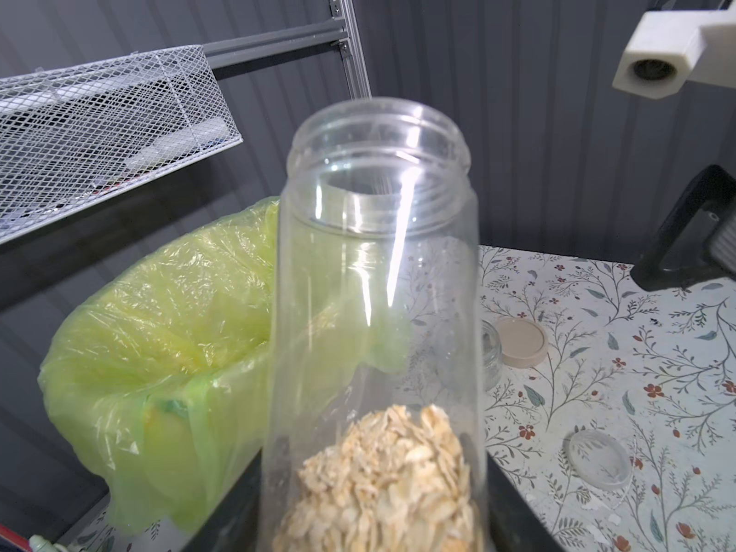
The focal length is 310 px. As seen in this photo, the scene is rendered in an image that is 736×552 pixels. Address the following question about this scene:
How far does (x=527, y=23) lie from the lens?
0.488 metres

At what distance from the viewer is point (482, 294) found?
58.6cm

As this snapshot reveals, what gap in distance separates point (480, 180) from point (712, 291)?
0.412 m

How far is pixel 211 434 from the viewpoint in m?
0.168

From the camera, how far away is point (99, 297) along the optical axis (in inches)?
11.16

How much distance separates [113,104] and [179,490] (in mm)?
415

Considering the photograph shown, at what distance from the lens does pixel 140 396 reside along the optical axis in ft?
0.565

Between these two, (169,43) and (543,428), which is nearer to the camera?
(543,428)

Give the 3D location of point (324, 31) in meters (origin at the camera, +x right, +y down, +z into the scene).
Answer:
(-0.085, -0.457, 0.617)

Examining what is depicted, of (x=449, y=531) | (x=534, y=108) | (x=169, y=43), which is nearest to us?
(x=449, y=531)

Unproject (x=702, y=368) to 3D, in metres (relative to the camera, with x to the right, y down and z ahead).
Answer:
(0.423, 0.109, 0.388)

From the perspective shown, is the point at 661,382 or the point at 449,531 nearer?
the point at 449,531

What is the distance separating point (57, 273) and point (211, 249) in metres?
0.221

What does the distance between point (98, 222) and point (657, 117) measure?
32.07 inches

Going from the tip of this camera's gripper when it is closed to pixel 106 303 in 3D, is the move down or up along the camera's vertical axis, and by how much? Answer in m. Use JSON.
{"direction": "up", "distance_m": 0.027}

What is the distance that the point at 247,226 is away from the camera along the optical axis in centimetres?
37.3

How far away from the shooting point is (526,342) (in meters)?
0.464

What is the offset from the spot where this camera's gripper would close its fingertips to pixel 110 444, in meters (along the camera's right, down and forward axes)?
(-0.137, 0.033, 0.069)

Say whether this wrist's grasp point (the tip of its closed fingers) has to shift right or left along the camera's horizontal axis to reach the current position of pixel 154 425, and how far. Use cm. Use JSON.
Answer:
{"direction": "left", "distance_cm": 11.6}

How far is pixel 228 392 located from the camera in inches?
6.56

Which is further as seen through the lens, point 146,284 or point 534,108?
point 534,108

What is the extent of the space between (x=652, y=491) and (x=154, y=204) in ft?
2.285

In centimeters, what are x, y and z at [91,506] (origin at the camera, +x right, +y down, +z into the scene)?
(-41.5, 32.4, 46.7)

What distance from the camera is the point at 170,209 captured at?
0.483 m

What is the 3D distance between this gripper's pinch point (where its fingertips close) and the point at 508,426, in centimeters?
36.9

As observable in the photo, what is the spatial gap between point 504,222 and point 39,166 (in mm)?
760

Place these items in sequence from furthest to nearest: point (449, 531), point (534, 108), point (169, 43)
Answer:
point (534, 108) > point (169, 43) > point (449, 531)
